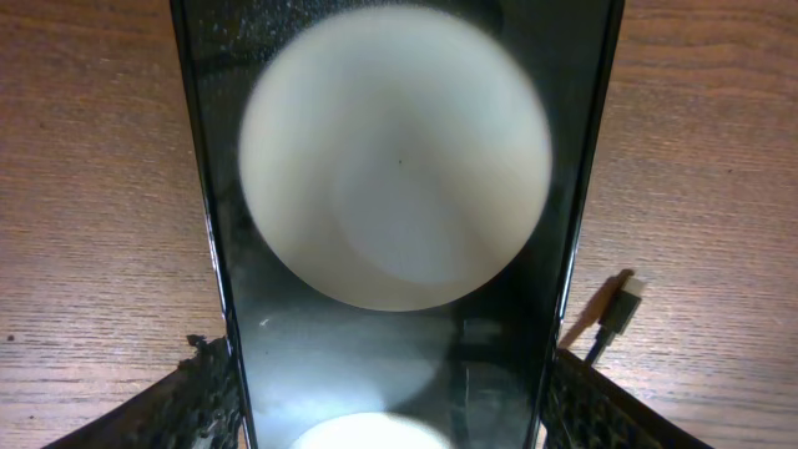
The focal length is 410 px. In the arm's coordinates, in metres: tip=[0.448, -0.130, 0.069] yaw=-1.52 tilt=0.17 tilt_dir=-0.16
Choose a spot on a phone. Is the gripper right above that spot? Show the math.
Phone: at (437, 369)
Where the gripper would land: (395, 368)
Gap right in the image ≈ 0.009 m
Gap up in the image ≈ 0.006 m
Image right, in the arm's axes = (cos(yaw), sin(yaw)) = (cos(-1.52), sin(-1.52)) = (0.051, -0.999)
Image up, in the arm's axes = (-sin(yaw), cos(yaw)) = (0.999, 0.051)
Move = gap right × image right + gap up × image up = 0.009 × (0.051, -0.999) + 0.006 × (0.999, 0.051) = (0.006, -0.009) m
New position = tip + move = (0.448, -0.130) + (0.006, -0.009) = (0.454, -0.139) m
Distance to move = √(0.006² + (-0.009)²) = 0.011 m
Lined up (within 0.02 m)? 0.011 < 0.02, so yes
